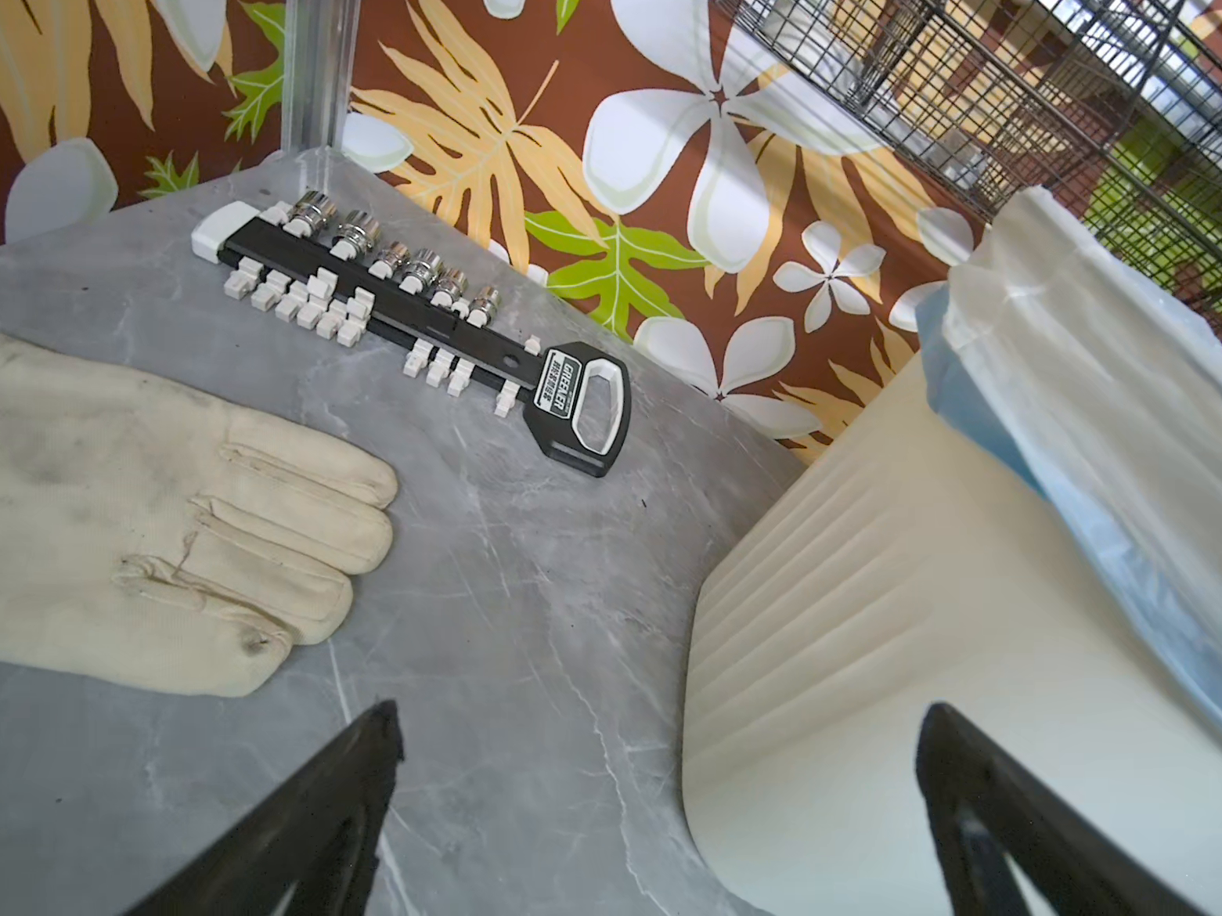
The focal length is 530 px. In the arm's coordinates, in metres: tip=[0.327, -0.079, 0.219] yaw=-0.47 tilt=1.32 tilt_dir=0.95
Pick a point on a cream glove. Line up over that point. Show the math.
Cream glove: pixel (111, 506)
Where the gripper would land: (398, 911)
Gap right in the picture ≈ -0.168 m
Gap up in the picture ≈ 0.120 m
Picture right, in the arm's axes = (cos(yaw), sin(yaw)) = (cos(-0.47), sin(-0.47)) = (0.892, -0.453)
Picture up, in the arm's axes = (-sin(yaw), cos(yaw)) = (0.453, 0.892)
Move = gap right × picture right + gap up × picture up = -0.168 × (0.892, -0.453) + 0.120 × (0.453, 0.892) = (-0.095, 0.183) m
New position = tip + move = (0.327, -0.079) + (-0.095, 0.183) = (0.232, 0.104) m
Distance to move = √((-0.095)² + 0.183²) = 0.206 m
Lined up before moving (within 0.02 m)? 0.206 ≥ 0.02, so no
